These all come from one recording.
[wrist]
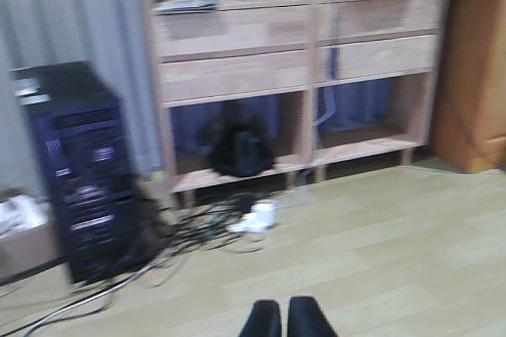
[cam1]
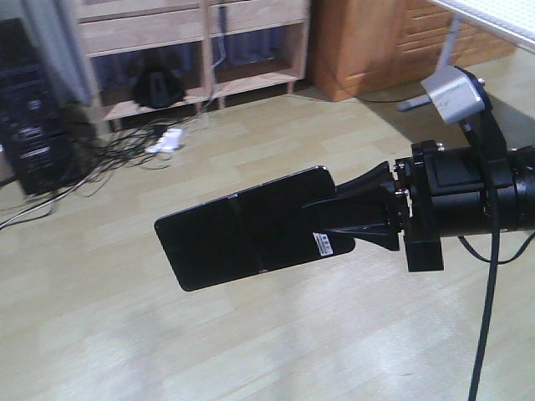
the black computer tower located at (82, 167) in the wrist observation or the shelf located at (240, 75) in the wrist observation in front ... The black computer tower.
